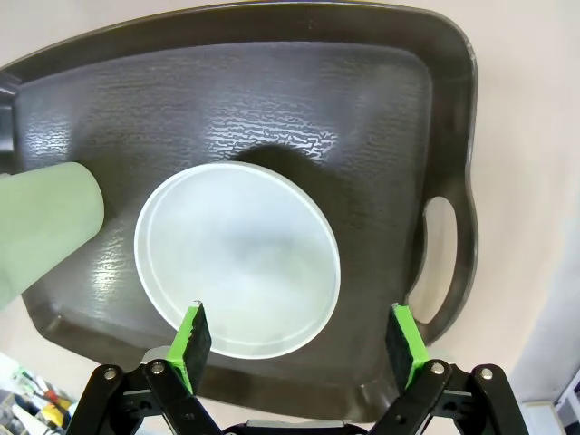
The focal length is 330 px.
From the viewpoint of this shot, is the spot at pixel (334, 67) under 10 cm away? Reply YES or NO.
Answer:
NO.
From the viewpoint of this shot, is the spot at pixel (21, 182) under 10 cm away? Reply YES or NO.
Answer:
NO.
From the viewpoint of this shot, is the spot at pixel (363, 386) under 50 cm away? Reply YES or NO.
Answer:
YES.
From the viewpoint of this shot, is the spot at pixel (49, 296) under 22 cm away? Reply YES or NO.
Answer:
NO.
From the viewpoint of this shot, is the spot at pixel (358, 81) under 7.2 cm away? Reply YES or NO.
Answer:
NO.
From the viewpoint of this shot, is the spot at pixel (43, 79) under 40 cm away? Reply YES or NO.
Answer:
YES.
